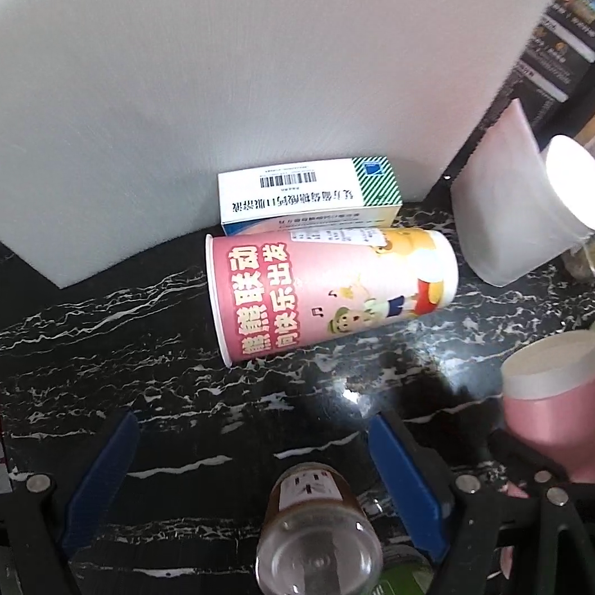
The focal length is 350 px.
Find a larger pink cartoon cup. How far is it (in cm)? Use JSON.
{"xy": [290, 290], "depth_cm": 19.8}
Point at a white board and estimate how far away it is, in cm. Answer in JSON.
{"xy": [78, 112], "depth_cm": 13.7}
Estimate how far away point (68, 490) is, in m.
0.069
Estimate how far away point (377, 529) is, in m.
0.232
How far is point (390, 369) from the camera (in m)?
0.259
